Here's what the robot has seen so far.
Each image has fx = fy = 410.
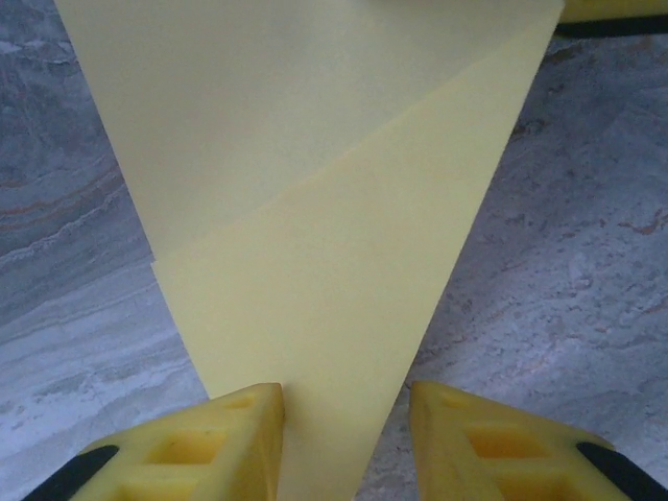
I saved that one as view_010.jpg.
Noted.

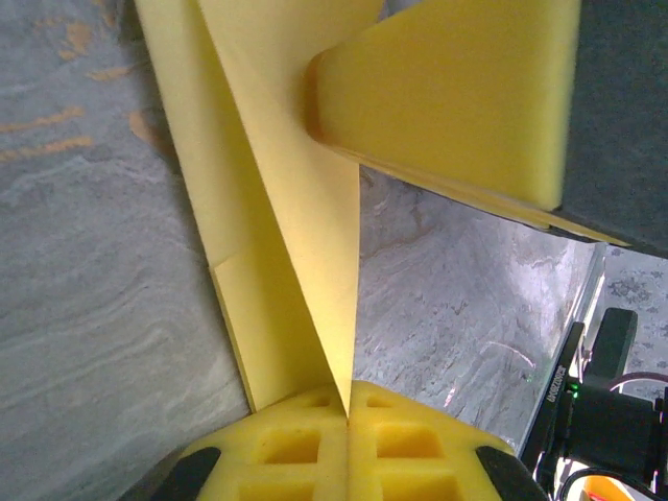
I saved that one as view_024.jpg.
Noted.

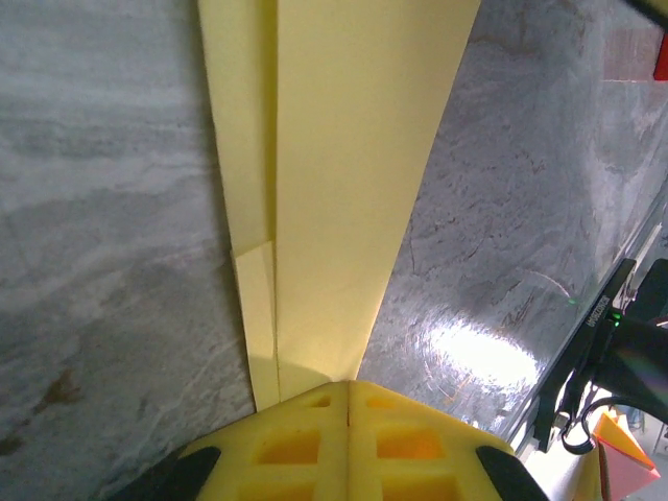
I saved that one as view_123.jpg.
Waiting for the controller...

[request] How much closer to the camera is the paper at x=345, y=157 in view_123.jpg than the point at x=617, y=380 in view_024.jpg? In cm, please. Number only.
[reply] 33.4
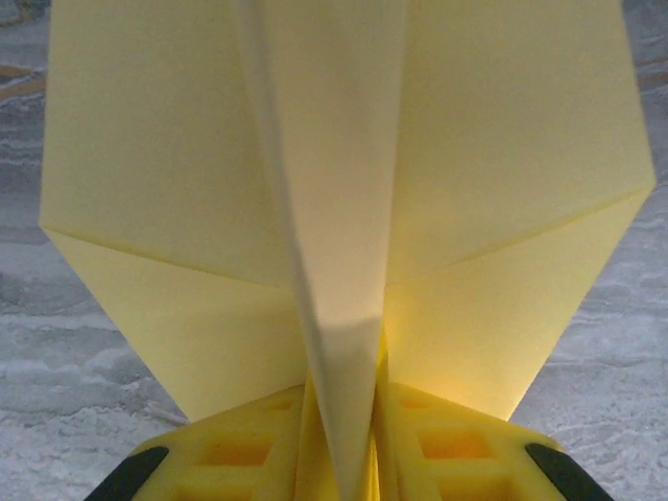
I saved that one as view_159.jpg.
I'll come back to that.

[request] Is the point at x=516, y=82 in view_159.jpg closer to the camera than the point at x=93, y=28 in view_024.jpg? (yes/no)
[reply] no
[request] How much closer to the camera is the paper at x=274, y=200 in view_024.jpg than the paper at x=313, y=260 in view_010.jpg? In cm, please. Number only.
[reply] 2.1
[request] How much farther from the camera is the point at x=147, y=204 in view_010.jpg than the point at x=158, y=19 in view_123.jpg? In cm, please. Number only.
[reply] 6.1
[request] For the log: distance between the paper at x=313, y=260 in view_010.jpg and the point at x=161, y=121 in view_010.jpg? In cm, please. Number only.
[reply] 5.4
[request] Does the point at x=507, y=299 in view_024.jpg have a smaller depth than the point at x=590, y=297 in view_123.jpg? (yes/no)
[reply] yes
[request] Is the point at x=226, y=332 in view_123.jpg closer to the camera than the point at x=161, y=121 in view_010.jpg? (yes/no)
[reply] yes
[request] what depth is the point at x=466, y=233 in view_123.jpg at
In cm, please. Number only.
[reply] 12.0
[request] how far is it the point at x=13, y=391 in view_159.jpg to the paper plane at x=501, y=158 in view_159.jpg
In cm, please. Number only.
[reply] 11.2
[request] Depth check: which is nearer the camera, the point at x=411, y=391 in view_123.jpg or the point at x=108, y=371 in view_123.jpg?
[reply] point at x=108, y=371 in view_123.jpg
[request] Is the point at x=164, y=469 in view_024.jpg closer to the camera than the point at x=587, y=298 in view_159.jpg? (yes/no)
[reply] yes
